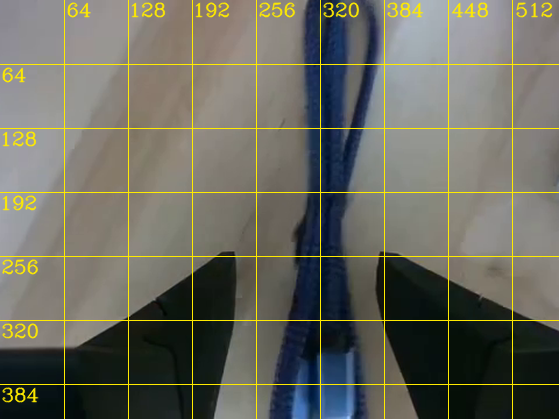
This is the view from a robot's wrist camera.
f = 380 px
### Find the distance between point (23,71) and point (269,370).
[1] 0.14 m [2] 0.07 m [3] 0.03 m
[1] 0.14 m

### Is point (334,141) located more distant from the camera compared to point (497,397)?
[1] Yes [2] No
[1] Yes

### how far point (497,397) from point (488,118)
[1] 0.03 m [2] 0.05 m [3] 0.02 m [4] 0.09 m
[4] 0.09 m

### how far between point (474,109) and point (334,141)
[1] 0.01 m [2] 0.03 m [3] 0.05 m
[3] 0.05 m

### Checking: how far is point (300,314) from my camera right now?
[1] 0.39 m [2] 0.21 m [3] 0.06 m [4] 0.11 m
[4] 0.11 m

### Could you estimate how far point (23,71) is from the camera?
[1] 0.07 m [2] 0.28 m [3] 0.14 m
[3] 0.14 m

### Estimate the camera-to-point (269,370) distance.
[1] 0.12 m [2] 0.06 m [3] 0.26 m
[1] 0.12 m

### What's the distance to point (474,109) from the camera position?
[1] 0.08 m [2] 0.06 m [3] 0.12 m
[3] 0.12 m

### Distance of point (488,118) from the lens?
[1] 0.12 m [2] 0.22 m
[1] 0.12 m

